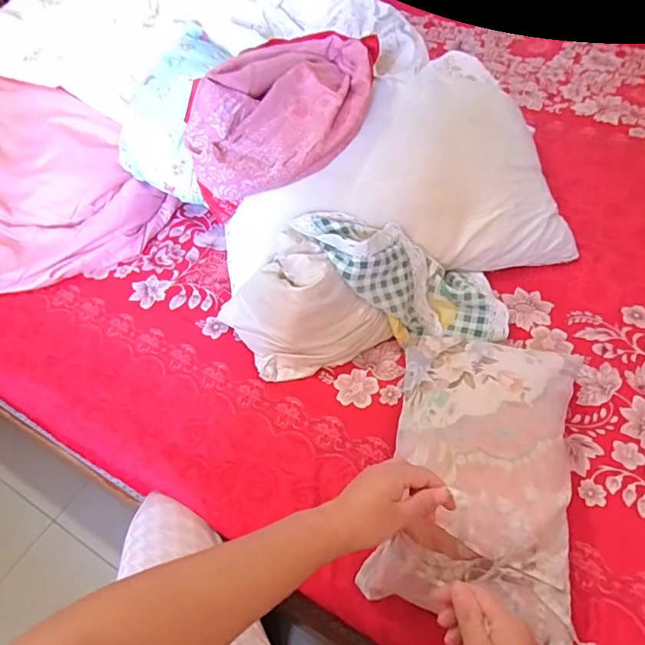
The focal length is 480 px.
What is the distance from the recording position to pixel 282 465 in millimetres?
690

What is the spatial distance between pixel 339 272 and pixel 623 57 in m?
1.193

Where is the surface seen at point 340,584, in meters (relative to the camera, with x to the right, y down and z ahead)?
(0.022, 0.320, 0.590)

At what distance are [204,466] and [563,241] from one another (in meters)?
0.731

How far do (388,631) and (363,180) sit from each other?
64.8cm

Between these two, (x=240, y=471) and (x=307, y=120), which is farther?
(x=307, y=120)

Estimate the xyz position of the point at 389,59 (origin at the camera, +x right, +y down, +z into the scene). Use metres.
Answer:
(0.159, -0.623, 1.145)

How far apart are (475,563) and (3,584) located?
42.88 inches

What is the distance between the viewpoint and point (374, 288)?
30.31 inches

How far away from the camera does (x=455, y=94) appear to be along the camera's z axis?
0.885 m

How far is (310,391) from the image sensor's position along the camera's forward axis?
77.8cm

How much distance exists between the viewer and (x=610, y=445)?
0.680 m

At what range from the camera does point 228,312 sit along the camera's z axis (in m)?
0.854

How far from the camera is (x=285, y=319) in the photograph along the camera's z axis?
741 mm

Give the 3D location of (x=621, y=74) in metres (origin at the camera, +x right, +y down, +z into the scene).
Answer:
(0.793, -0.657, 1.283)

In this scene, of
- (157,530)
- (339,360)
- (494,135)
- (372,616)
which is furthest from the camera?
(494,135)

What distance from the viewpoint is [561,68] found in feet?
4.340

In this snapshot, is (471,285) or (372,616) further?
(471,285)

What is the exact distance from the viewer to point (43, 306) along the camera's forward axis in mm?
901

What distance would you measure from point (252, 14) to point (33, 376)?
0.876m

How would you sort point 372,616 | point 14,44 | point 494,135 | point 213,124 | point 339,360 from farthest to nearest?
point 14,44 → point 494,135 → point 339,360 → point 213,124 → point 372,616

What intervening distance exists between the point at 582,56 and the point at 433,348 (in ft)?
3.725

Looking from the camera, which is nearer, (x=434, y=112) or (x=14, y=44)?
(x=434, y=112)
